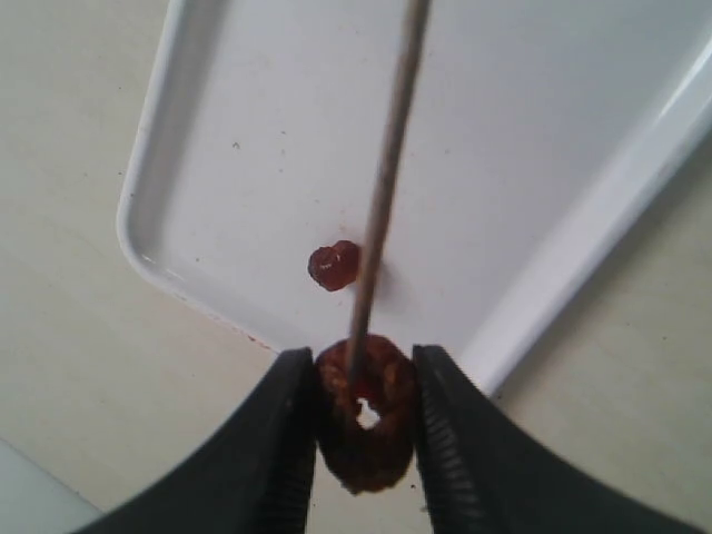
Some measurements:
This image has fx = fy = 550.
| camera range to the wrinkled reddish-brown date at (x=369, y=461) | 4 inches |
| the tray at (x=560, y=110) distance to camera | 8 inches |
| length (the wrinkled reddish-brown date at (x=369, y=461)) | 1 inch |
